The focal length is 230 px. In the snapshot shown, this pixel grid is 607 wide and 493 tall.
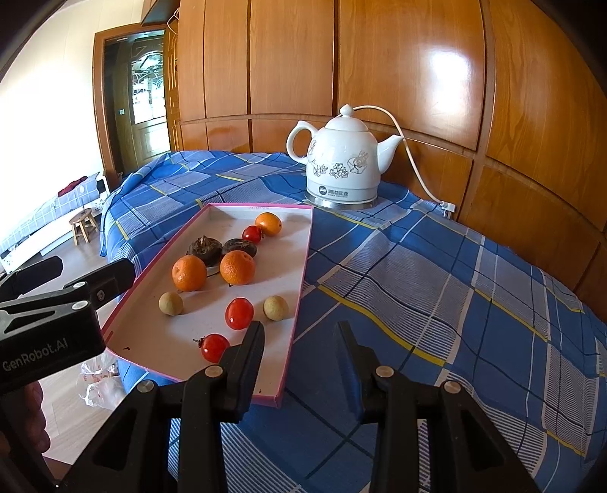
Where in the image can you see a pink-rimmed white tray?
[300,264]

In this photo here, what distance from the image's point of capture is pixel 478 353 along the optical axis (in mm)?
186

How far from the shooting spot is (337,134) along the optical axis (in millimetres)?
363

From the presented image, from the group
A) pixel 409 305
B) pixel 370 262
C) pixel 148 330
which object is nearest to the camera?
pixel 148 330

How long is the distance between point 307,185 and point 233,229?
0.19m

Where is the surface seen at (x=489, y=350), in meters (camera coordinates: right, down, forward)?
(0.218, 0.098, 0.187)

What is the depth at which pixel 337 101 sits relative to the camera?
51.0 cm

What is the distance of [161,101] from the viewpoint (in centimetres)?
286.6

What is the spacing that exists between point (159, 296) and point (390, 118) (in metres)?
0.57

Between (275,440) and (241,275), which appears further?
(241,275)

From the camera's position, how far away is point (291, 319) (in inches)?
8.74

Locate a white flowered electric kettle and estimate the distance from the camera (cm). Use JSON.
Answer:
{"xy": [343, 157], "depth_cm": 36.7}

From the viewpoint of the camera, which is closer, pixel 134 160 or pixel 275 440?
pixel 275 440

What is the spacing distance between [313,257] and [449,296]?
189mm

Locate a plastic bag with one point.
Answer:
[99, 383]

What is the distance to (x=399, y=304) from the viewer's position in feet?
0.80

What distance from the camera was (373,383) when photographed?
2.82 inches

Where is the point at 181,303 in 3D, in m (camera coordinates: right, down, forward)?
(-0.123, 0.041, 0.220)

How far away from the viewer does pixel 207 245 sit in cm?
28.3

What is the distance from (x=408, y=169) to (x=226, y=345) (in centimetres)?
52.6
